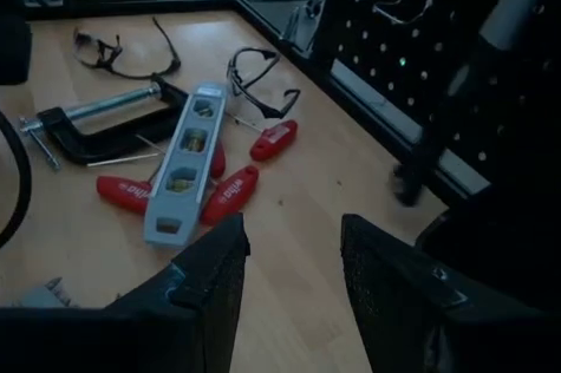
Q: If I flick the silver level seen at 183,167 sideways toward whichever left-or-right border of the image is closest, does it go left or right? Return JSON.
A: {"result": "left"}
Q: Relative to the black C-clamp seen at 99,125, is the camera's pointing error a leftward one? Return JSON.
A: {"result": "no"}
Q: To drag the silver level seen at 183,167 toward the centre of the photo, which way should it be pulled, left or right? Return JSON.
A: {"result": "right"}
